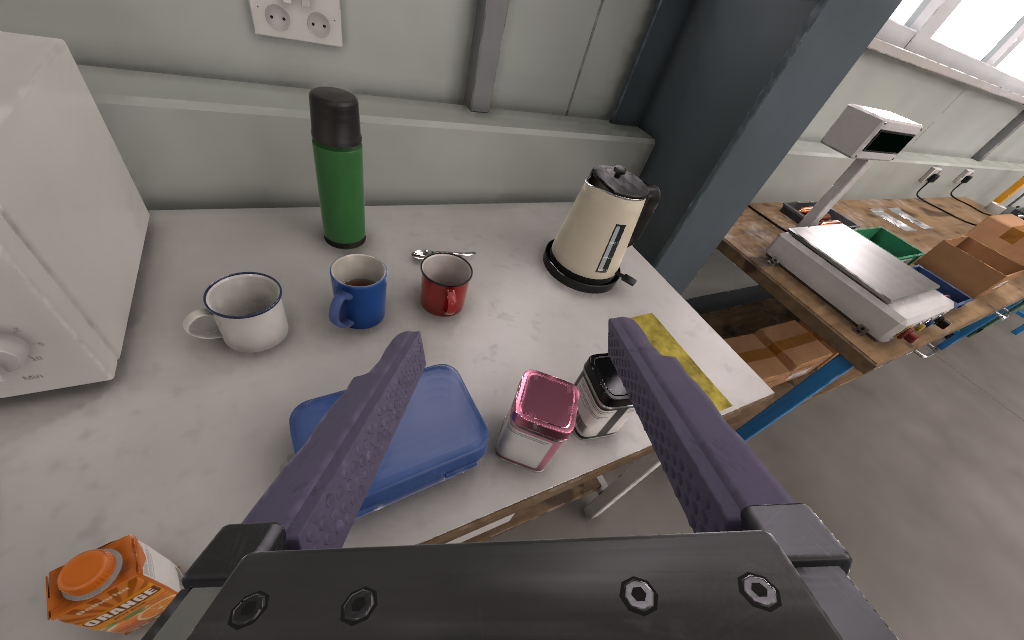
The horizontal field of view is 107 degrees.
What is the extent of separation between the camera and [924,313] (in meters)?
0.97

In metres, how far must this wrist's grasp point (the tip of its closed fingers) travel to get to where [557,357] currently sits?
0.52

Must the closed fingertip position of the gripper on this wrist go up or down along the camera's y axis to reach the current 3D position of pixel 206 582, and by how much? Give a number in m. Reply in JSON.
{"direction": "down", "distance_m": 0.035}

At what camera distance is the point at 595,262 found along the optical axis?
0.78m

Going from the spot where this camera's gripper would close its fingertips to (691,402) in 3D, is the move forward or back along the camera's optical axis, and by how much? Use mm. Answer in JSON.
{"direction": "back", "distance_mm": 66}

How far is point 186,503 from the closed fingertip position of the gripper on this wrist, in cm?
46.0

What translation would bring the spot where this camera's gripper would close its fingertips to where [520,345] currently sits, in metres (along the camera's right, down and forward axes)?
(0.014, 0.036, 0.507)

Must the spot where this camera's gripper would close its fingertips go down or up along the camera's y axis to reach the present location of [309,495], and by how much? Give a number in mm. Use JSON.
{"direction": "down", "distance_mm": 29}

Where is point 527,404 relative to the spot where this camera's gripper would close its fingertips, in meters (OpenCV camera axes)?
(0.017, 0.092, 0.288)

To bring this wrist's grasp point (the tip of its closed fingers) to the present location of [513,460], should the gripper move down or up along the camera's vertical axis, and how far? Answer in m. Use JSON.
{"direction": "down", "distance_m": 0.180}

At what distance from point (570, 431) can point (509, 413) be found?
0.292ft

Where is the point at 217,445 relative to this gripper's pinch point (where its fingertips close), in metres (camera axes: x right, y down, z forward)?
(-0.350, 0.139, 0.283)

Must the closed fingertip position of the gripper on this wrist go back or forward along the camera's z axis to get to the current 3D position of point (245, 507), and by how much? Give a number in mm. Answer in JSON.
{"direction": "forward", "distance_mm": 248}

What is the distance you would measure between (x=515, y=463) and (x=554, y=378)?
0.13 m

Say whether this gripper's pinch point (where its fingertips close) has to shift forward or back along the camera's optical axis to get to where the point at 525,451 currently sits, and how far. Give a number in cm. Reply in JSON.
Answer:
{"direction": "forward", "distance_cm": 32.2}

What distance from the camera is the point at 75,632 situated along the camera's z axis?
0.33 m

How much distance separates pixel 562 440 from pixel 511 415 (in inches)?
2.64

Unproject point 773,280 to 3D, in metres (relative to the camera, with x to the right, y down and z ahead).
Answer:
(0.742, -0.112, 1.082)

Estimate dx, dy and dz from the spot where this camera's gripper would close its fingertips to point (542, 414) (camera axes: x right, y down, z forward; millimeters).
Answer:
(35, 102, 284)

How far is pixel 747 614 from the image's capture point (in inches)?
1.82
